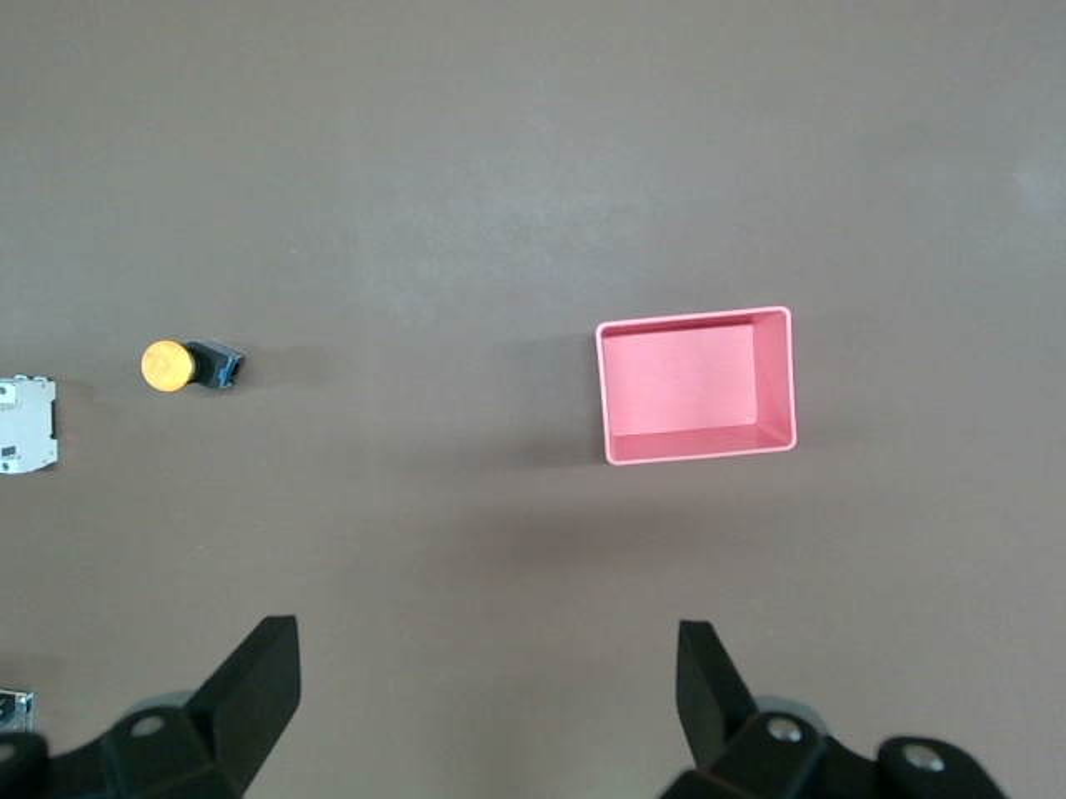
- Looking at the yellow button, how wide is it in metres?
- About 0.040 metres across.
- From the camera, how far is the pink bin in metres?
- About 0.551 metres.
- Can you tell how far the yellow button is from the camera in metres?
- Somewhere near 0.486 metres.
